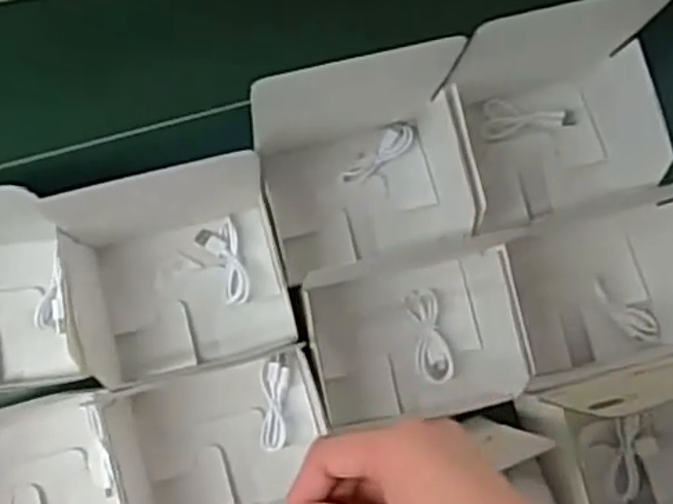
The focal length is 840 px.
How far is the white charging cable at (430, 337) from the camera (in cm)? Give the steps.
Edges: (416, 289), (439, 383)
Real span: about 7.8 cm
Apparent span = sqrt((439 - 416)^2 + (383 - 289)^2) = 97 px
Depth = focal length * real span / apparent span = 840 * 7.8 / 97 = 67.5 cm
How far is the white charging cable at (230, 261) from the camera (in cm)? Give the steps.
Edges: (210, 228), (245, 302)
Real span: about 6.6 cm
Apparent span = sqrt((245 - 210)^2 + (302 - 228)^2) = 82 px
Depth = focal length * real span / apparent span = 840 * 6.6 / 82 = 67.6 cm
